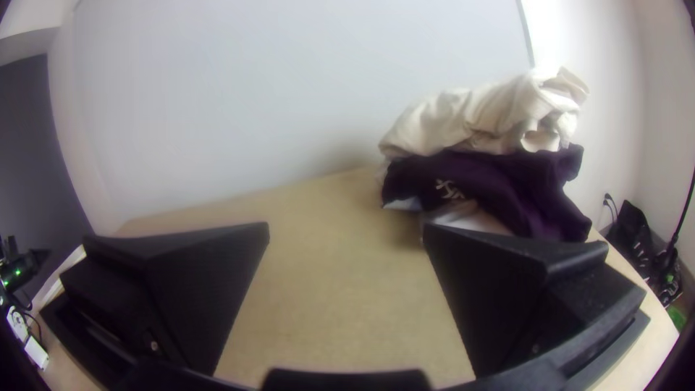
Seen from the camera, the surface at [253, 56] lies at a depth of 600 mm.
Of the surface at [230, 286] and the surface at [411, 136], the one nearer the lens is the surface at [230, 286].
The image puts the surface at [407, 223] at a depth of 335 mm.
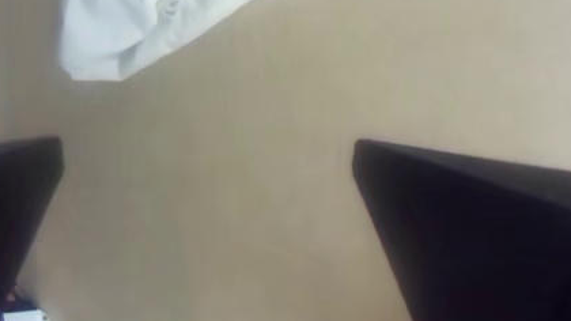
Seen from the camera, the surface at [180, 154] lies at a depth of 376 mm.
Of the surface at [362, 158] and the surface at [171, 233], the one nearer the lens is the surface at [362, 158].
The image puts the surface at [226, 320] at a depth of 350 mm.
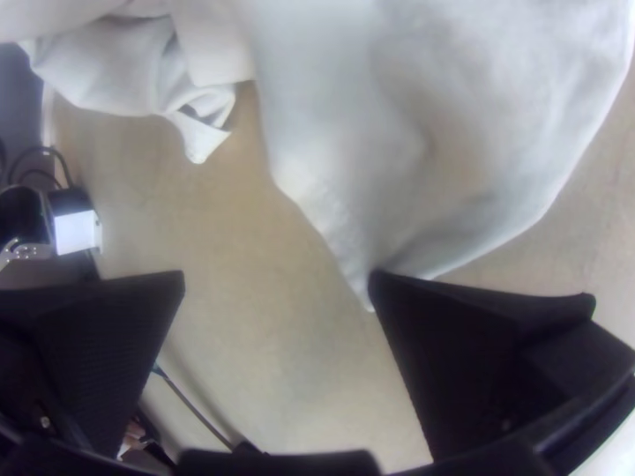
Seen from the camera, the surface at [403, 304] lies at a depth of 88 mm.
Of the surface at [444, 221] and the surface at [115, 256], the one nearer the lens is the surface at [444, 221].
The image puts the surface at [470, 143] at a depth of 89 mm.
